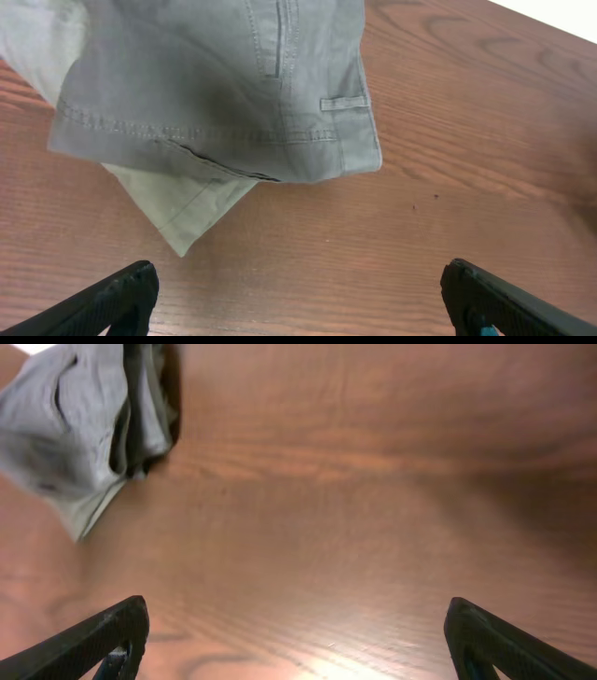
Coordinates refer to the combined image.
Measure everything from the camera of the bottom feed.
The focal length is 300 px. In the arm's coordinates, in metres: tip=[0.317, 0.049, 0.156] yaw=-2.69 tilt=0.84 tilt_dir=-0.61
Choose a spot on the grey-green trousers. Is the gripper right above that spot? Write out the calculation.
Grey-green trousers: at (84, 428)
Spot straight below the gripper: (398, 607)
Gap right in the image ≈ -0.368 m
Gap up in the image ≈ 0.219 m
Image right, in the arm's axes = (cos(yaw), sin(yaw)) = (cos(-2.69), sin(-2.69)) = (-0.900, -0.436)
Image up, in the arm's axes = (-sin(yaw), cos(yaw)) = (0.436, -0.900)
Move = gap right × image right + gap up × image up = -0.368 × (-0.900, -0.436) + 0.219 × (0.436, -0.900) = (0.427, -0.037) m
New position = tip + move = (0.317, 0.049) + (0.427, -0.037) = (0.744, 0.012) m
Length of the move = √(0.427² + (-0.037)²) = 0.429 m
Lined up (within 0.02 m)? 0.429 ≥ 0.02, so no
